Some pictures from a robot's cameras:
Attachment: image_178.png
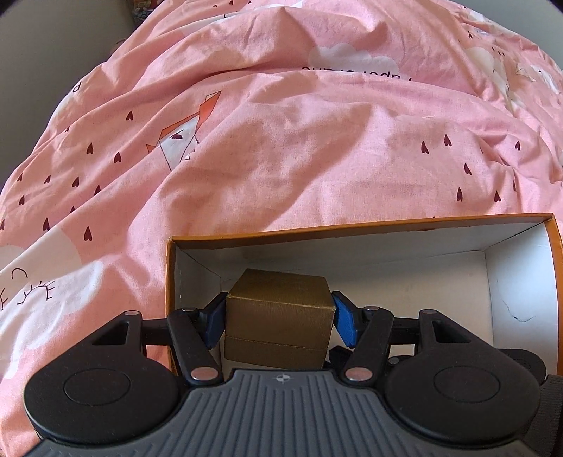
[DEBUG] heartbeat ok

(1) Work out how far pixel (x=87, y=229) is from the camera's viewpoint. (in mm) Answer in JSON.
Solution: {"answer_mm": 222}
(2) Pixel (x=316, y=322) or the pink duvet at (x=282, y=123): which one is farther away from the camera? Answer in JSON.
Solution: {"answer": "pink duvet at (x=282, y=123)"}
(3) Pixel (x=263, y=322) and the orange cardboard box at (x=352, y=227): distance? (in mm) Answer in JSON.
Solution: {"answer_mm": 65}
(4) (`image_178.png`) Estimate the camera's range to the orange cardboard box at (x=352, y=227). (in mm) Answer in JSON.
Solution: {"answer_mm": 130}
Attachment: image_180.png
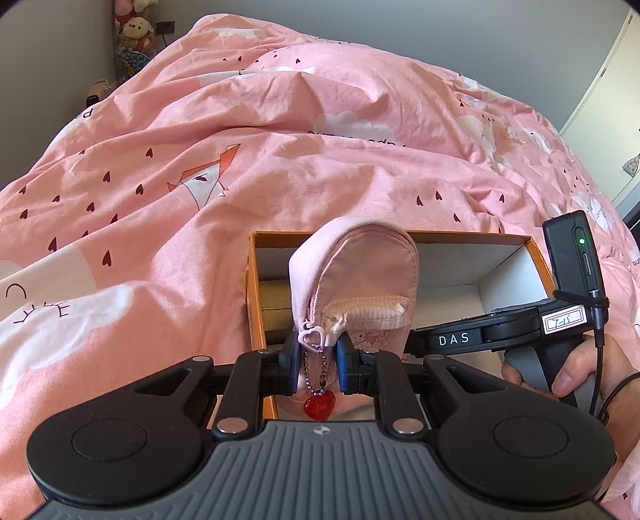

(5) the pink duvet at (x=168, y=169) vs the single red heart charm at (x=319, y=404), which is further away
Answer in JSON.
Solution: {"answer": "pink duvet"}
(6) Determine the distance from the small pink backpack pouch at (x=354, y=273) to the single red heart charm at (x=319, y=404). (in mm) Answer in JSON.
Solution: {"answer_mm": 69}
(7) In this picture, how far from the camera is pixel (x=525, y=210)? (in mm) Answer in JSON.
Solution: {"answer_mm": 433}
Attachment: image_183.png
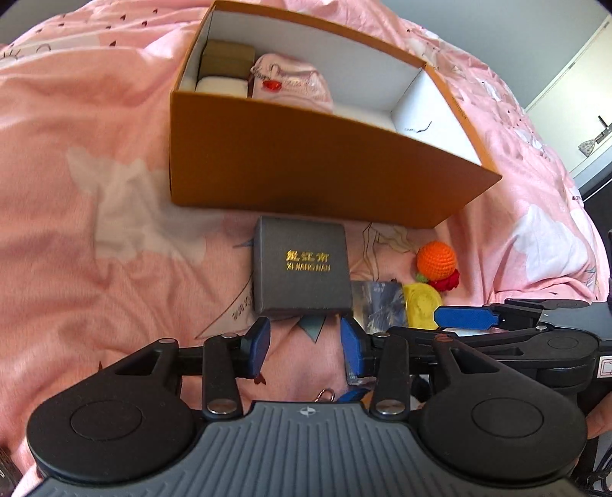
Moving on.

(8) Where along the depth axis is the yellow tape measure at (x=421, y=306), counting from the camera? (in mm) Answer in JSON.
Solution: {"answer_mm": 259}
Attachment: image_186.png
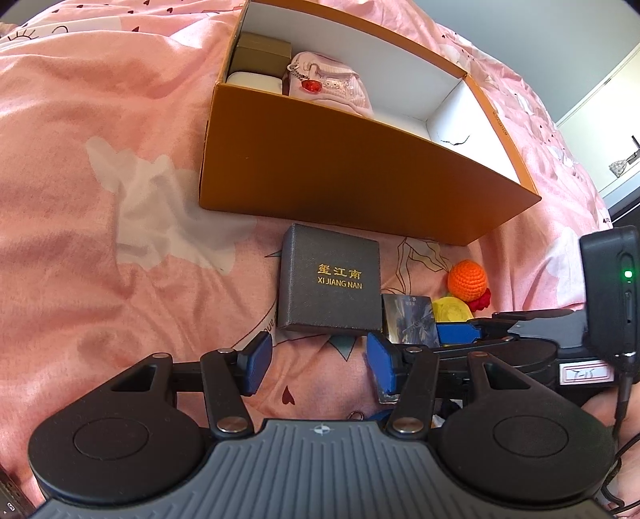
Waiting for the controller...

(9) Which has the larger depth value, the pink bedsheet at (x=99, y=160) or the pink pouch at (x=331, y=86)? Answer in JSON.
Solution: {"answer": "pink pouch"}
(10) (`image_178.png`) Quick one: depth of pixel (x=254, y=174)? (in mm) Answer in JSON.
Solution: {"answer_mm": 247}
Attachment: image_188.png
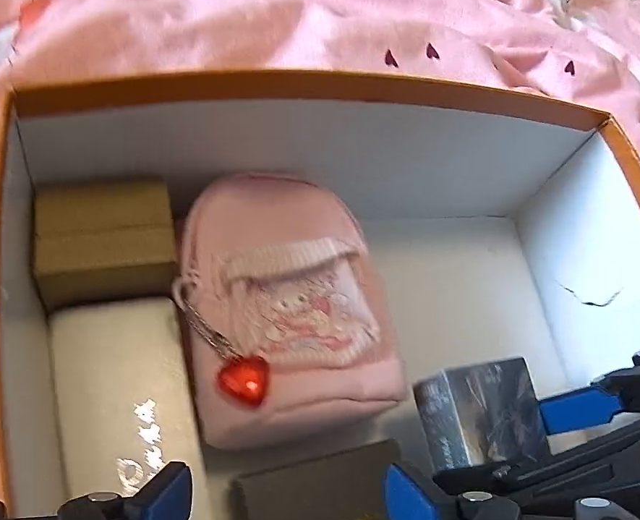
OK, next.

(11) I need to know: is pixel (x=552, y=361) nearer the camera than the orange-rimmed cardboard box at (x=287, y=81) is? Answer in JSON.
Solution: {"answer": false}
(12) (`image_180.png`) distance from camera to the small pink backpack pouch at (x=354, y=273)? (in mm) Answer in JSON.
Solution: {"answer_mm": 144}
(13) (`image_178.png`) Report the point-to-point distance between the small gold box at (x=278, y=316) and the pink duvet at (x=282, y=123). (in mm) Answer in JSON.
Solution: {"answer_mm": 194}
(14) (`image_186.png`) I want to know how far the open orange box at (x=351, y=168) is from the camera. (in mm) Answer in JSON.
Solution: {"answer_mm": 190}
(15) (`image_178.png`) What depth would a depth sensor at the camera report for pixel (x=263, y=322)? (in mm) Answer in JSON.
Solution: {"answer_mm": 122}
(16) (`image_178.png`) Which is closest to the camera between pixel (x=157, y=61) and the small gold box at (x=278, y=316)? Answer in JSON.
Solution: {"answer": "small gold box at (x=278, y=316)"}
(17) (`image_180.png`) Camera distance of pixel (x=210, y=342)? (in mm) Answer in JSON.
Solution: {"answer_mm": 242}
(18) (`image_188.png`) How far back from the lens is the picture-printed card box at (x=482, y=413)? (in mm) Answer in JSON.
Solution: {"answer_mm": 220}
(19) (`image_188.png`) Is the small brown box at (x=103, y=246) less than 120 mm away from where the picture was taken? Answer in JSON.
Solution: {"answer": false}
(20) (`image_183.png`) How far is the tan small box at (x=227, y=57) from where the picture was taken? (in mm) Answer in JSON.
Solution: {"answer_mm": 249}
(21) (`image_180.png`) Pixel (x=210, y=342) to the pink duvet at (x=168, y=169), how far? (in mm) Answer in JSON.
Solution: {"answer_mm": 221}
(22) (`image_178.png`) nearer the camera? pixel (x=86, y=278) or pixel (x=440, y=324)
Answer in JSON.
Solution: {"answer": "pixel (x=440, y=324)"}
